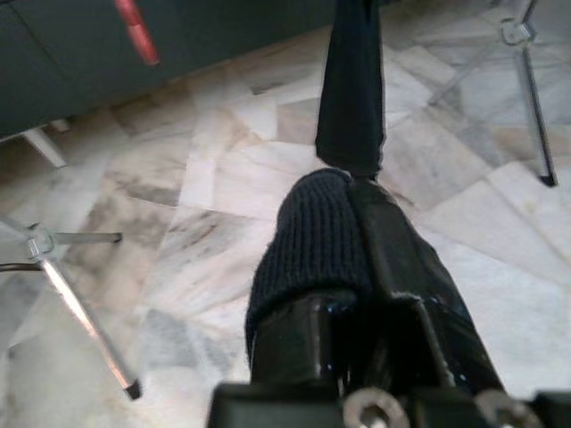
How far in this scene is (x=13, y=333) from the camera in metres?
0.868

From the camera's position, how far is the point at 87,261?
37.87 inches

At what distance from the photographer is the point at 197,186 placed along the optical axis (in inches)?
41.83

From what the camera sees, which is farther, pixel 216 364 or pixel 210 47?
pixel 210 47

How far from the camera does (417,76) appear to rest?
119.2 centimetres

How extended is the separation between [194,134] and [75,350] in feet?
2.399

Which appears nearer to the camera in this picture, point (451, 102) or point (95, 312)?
point (95, 312)

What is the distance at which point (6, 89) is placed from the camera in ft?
3.093

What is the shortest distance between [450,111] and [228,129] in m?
0.694

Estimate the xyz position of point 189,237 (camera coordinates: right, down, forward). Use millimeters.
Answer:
(-254, 73, 950)

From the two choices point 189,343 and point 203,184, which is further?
point 203,184

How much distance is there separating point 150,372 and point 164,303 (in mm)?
153

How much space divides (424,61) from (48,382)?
4.637 ft

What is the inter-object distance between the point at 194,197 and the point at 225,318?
391mm

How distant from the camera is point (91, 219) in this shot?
1.061m

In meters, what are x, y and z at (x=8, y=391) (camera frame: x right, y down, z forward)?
(-0.611, 0.401, 0.792)

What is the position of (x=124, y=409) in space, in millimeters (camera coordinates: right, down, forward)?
(-322, 400, 713)

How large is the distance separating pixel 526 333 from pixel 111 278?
36.70 inches

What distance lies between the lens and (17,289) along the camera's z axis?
3.105 feet

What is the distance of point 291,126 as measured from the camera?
45.41 inches

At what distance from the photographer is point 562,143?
0.915m
